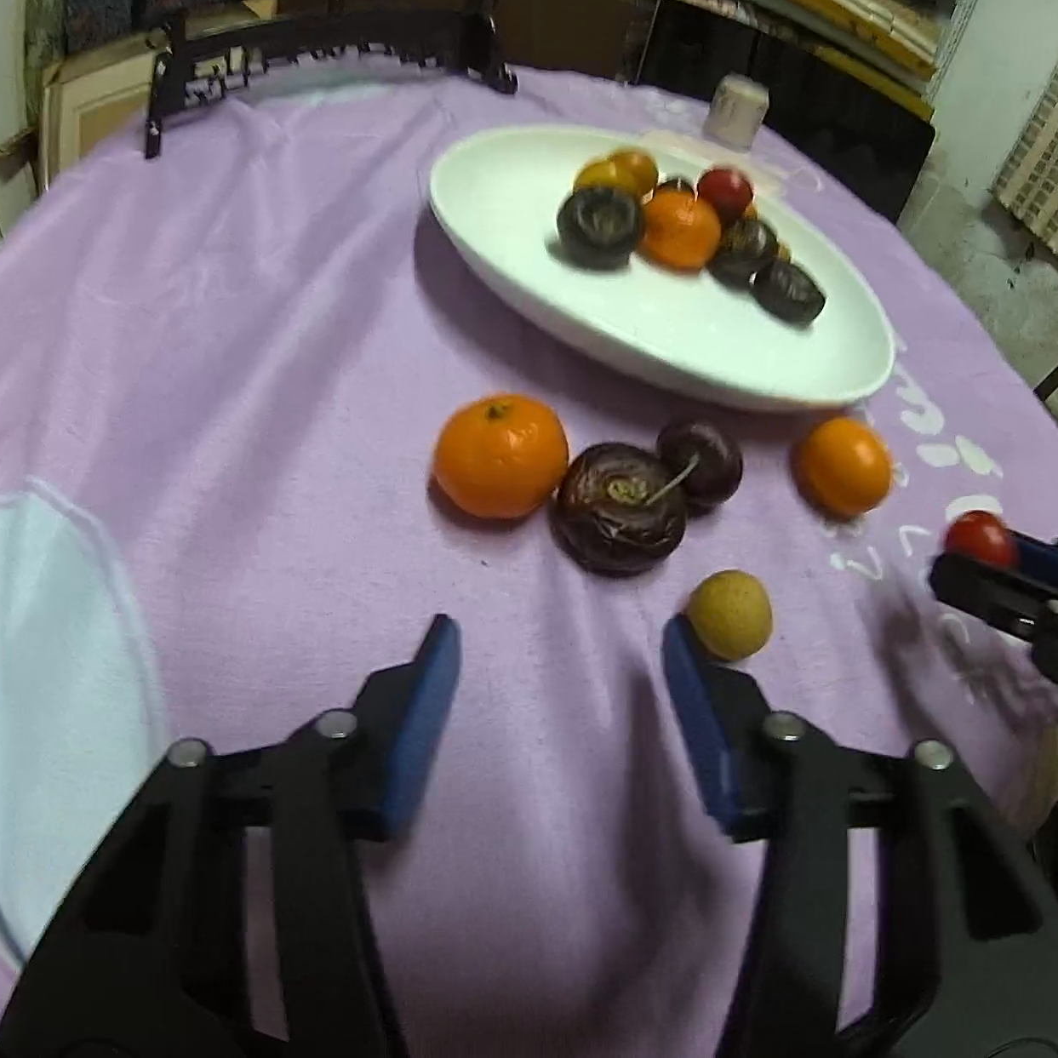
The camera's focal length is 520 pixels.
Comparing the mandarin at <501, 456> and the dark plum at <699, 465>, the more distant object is the dark plum.
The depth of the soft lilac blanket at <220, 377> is 15cm.
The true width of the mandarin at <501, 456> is 4cm.
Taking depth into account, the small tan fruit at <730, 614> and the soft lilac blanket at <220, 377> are 18cm apart.
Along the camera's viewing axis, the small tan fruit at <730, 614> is 14cm out.
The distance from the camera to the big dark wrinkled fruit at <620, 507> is 15cm.
